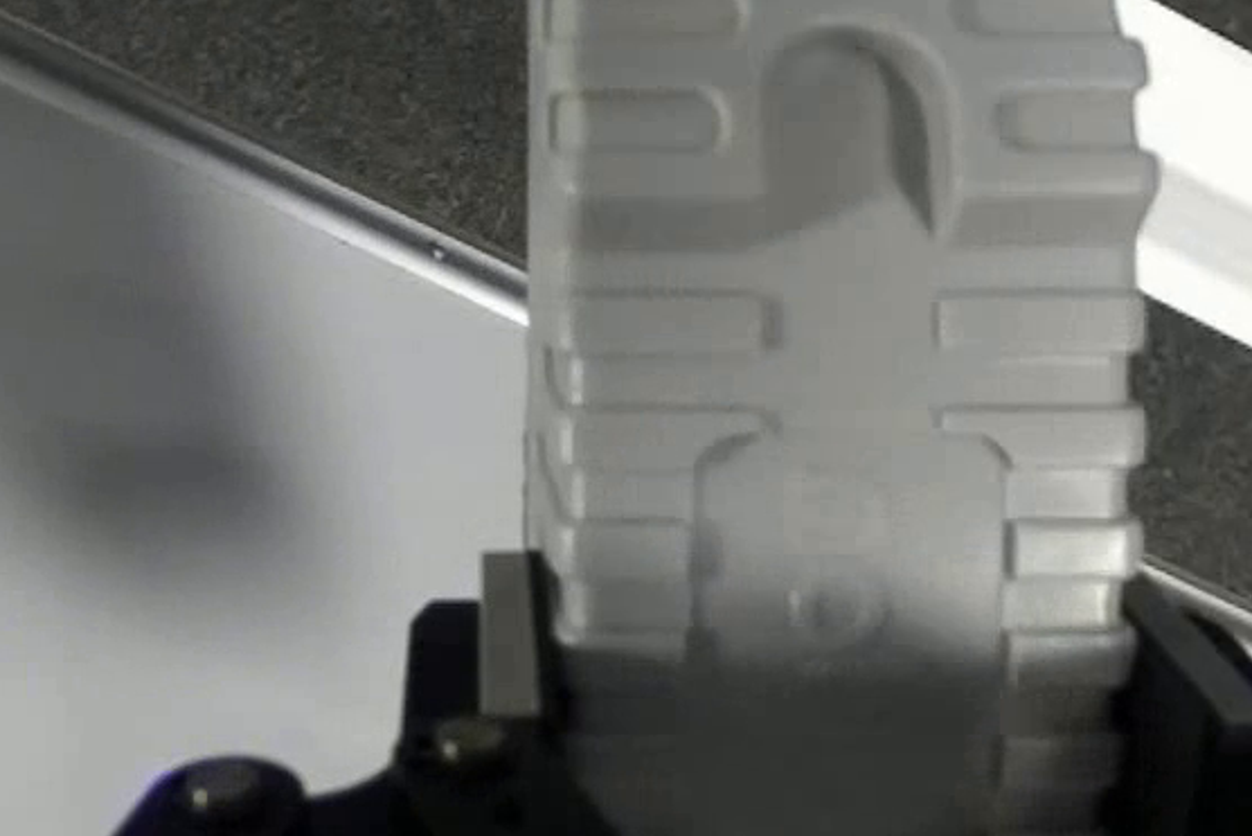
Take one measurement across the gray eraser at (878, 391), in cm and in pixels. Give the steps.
Physical size ≈ 5.4 cm
Opposite edges: (528, 388), (1131, 394)
Size in pixels = √((1131 − 528)² + (394 − 388)²) = 603 px
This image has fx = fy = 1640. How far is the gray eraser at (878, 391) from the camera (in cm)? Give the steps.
Depth = focal length × physical size / size in pixels = 1640 × 5.4 / 603 = 14.7 cm
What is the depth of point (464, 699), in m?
0.141
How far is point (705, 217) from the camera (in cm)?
14.4
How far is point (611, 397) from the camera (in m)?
0.145
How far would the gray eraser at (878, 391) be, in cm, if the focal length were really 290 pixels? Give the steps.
Depth = focal length × physical size / size in pixels = 290 × 5.4 / 603 = 2.6 cm
